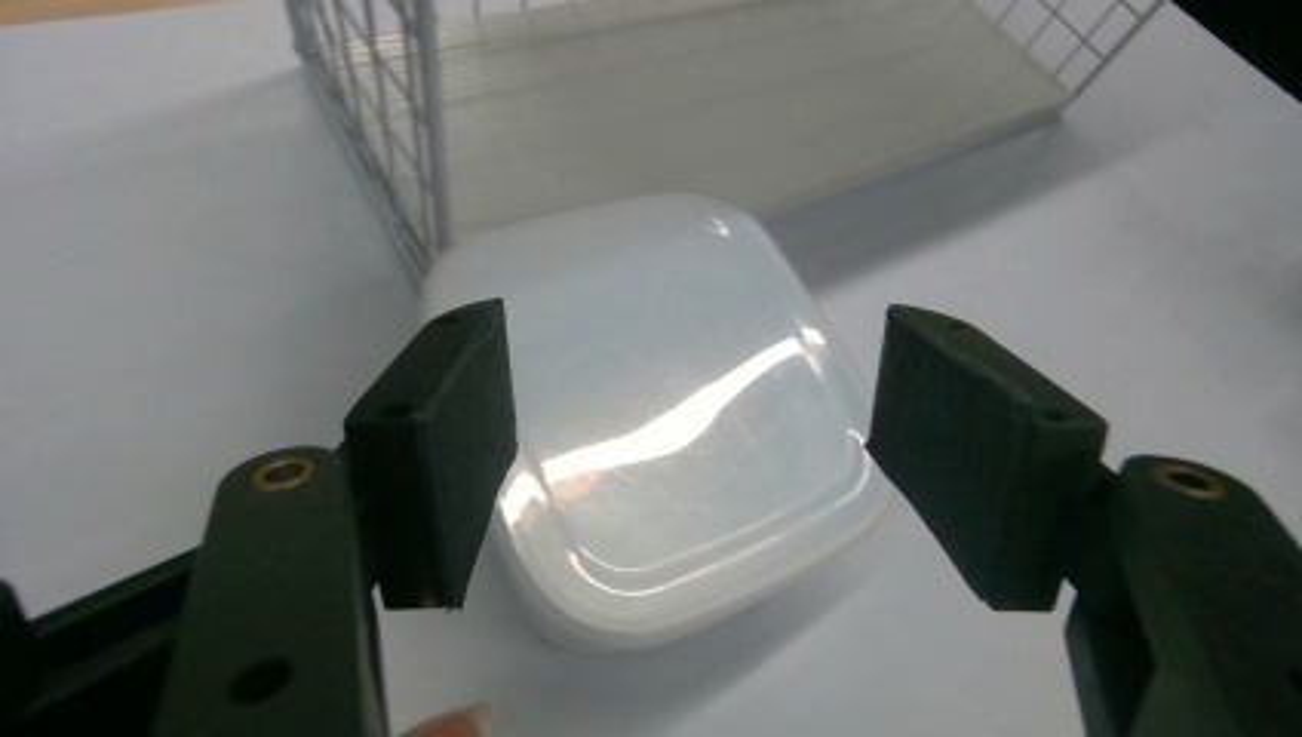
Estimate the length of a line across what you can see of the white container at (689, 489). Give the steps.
Real size ≈ 12.4 cm
Edges: (602, 207), (727, 615)
Size in pixels = sqrt((727 - 602)^2 + (615 - 207)^2) = 427 px
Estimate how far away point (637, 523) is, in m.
0.163
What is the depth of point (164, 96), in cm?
27.1
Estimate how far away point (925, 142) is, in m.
0.348
